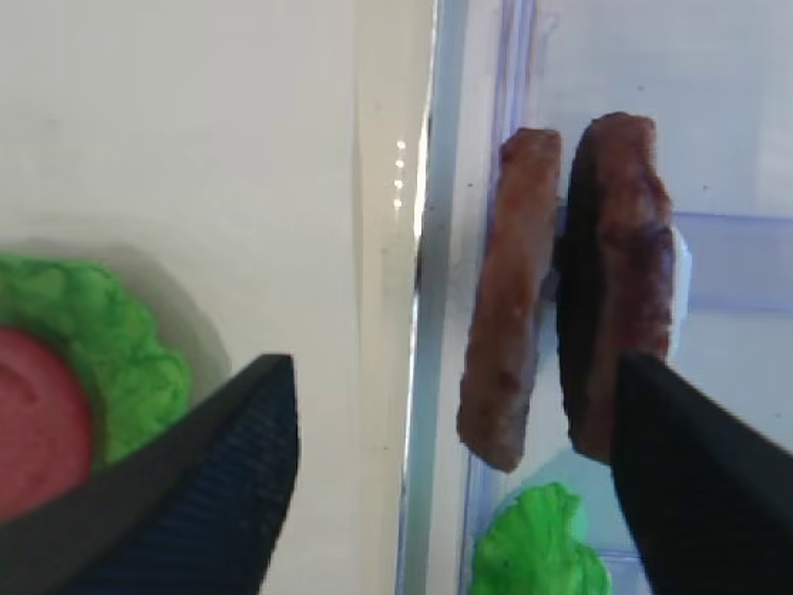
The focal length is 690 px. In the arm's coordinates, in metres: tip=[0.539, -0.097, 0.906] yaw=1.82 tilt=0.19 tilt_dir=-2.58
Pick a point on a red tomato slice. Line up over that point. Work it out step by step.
Red tomato slice: at (43, 403)
Where the gripper would land: (461, 346)
Error right in the image ≈ -0.134 m
Error up in the image ≈ -0.042 m
Image right, in the arm's axes = (cos(yaw), sin(yaw)) = (cos(1.82), sin(1.82)) = (-0.247, 0.969)
Image up, in the arm's axes = (-sin(yaw), cos(yaw)) = (-0.969, -0.247)
Move = error right * image right + error up * image up = -0.134 * (-0.247, 0.969) + (-0.042) * (-0.969, -0.247) = (0.074, -0.119) m
Target = tip + move = (0.539, -0.097) + (0.074, -0.119) = (0.613, -0.216) m
Distance to move = sqrt(0.074^2 + (-0.119)^2) = 0.140 m
Already lined up (within 0.02 m)? 0.140 >= 0.02, so no
